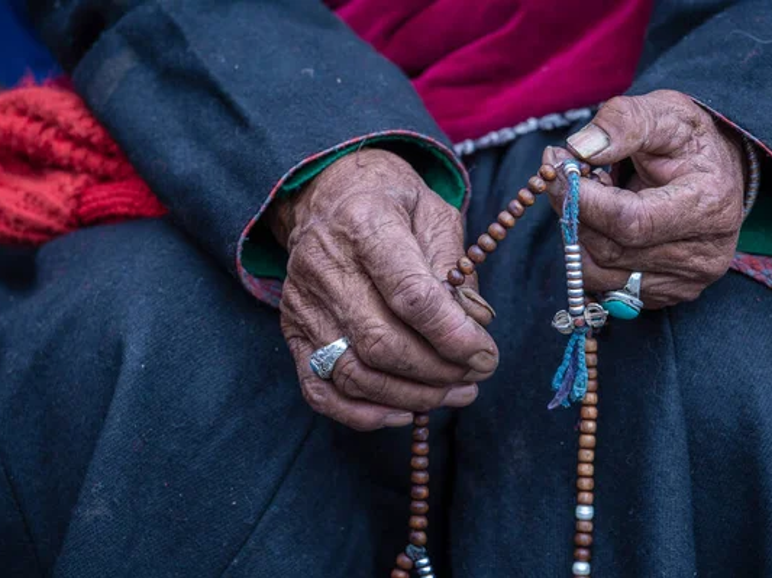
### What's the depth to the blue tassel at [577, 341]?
520 mm

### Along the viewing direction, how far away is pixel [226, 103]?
597 mm

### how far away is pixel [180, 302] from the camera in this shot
583 mm

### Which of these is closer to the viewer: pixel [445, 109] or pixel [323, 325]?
Pixel [323, 325]

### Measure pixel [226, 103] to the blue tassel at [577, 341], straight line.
208 mm

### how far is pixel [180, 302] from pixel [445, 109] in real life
186 mm

